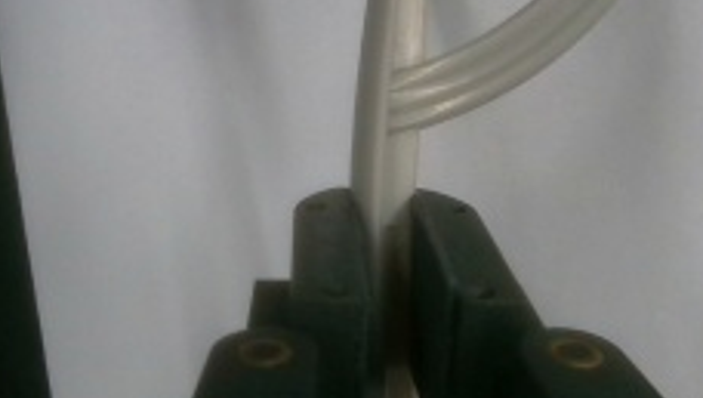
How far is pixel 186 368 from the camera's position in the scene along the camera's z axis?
0.531 feet

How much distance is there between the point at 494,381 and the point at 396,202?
2.8 centimetres

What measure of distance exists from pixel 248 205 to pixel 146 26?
0.053 metres

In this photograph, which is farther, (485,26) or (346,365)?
(485,26)

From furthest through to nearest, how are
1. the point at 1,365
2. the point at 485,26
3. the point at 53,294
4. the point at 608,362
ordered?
the point at 1,365 → the point at 485,26 → the point at 53,294 → the point at 608,362

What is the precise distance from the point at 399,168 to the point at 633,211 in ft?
0.381

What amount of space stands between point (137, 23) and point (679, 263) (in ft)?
0.512

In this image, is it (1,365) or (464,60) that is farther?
(1,365)

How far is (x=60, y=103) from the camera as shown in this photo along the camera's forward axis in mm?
165

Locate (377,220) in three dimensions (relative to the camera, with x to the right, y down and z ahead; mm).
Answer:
(3, 3, 88)

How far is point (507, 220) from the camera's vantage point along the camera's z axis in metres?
0.177

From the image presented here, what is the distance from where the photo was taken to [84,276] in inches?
6.34

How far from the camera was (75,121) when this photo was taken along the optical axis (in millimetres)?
165

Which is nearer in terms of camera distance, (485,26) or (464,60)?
(464,60)

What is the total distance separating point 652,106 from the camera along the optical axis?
186 mm

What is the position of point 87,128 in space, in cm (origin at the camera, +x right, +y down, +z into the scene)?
(-6.6, -1.8, 16.5)

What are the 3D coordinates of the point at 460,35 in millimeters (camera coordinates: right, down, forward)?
(29, -44, 180)

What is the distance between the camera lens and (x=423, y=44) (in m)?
0.095

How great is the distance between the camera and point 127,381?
6.28 inches

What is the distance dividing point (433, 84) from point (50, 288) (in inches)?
4.56

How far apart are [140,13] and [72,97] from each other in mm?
28

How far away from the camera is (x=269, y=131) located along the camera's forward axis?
17.1cm

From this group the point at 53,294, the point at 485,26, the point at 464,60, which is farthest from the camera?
the point at 485,26
